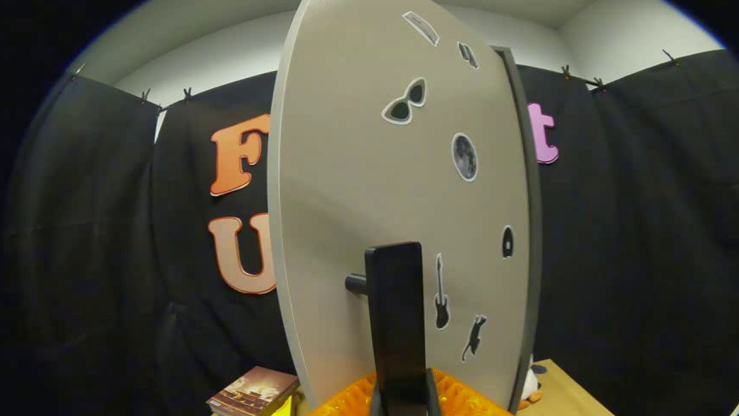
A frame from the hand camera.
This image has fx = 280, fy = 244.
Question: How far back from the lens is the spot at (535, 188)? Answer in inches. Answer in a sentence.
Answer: The estimated depth of the spot at (535, 188) from the camera is 14.5 in.

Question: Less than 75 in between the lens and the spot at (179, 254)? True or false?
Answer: true

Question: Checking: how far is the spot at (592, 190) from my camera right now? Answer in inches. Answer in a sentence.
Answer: The spot at (592, 190) is at a depth of 32.7 in.

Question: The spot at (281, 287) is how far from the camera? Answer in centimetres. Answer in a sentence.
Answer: The spot at (281, 287) lies at roughly 12.5 cm from the camera.

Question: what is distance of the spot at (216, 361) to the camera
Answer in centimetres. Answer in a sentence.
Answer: The spot at (216, 361) appears at a camera distance of 82.1 cm.

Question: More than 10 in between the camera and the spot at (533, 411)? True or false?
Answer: true

